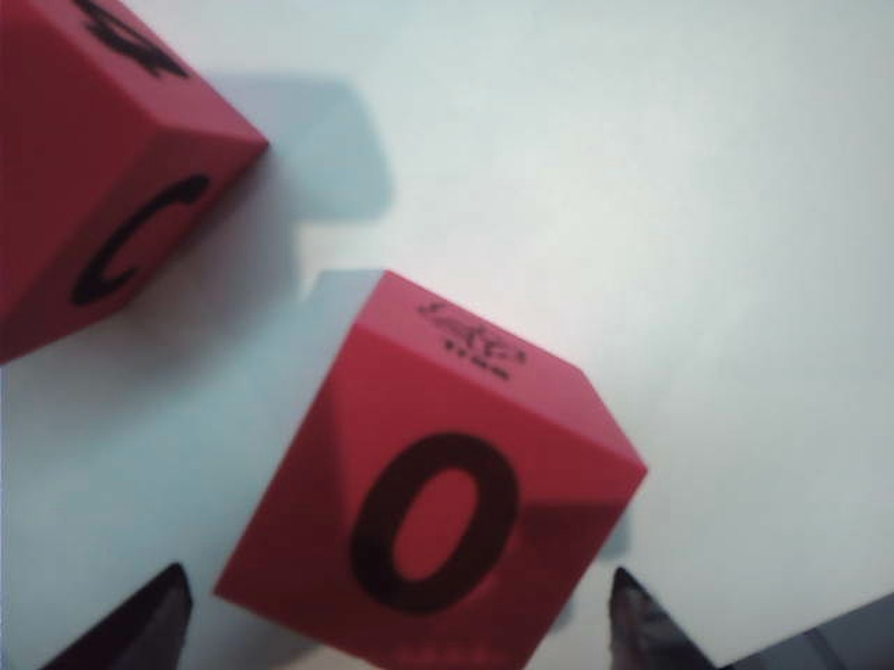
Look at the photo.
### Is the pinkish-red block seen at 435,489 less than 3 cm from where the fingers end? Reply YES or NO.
YES

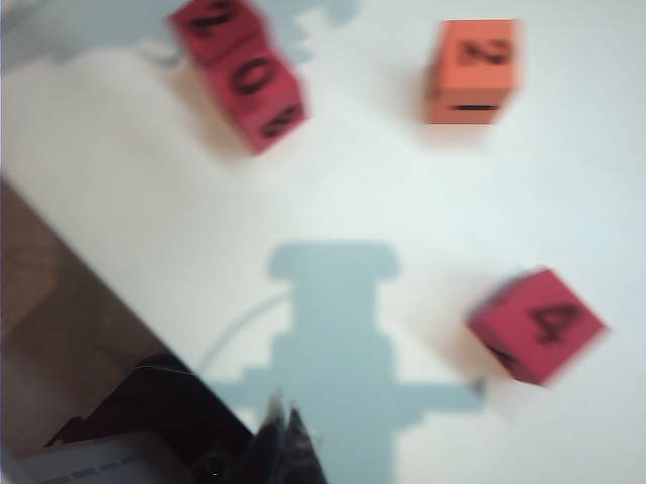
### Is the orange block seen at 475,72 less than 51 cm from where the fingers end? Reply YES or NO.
YES

